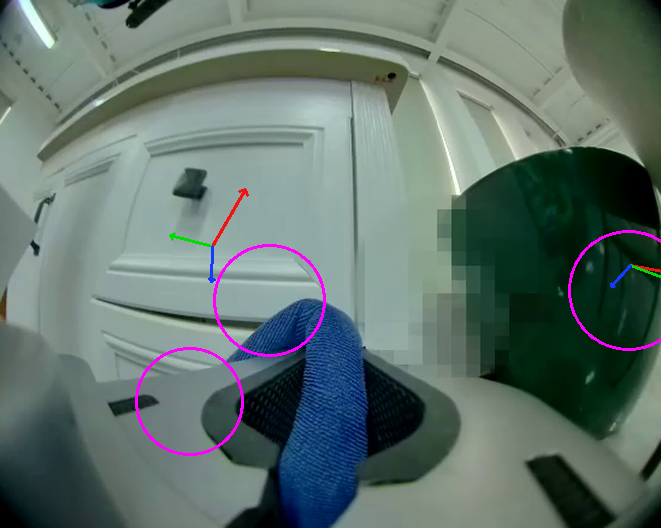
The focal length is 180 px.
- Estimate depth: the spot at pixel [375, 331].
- 134 millimetres.
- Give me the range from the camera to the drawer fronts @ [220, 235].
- 139 millimetres.
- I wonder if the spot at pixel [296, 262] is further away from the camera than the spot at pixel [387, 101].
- No.
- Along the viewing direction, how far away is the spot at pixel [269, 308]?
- 128 millimetres.
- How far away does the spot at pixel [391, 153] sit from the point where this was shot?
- 165 millimetres.
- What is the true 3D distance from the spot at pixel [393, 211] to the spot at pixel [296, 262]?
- 95 millimetres.
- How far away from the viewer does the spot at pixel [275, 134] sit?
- 154 millimetres.
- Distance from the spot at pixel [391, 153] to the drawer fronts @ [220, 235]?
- 183 millimetres.
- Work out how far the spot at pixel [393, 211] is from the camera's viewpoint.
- 153 millimetres.
